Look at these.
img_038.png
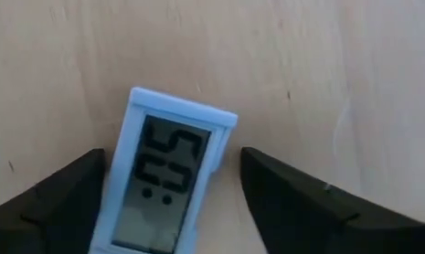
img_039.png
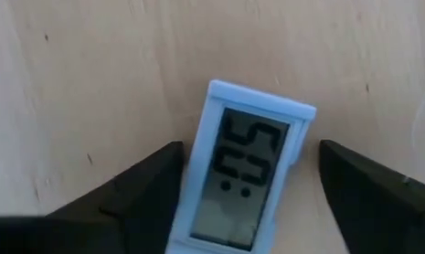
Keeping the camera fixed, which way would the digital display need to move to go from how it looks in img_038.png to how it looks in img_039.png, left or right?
Right.
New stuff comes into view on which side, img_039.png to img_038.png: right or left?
Right.
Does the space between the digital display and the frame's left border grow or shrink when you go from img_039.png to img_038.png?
Shrink.
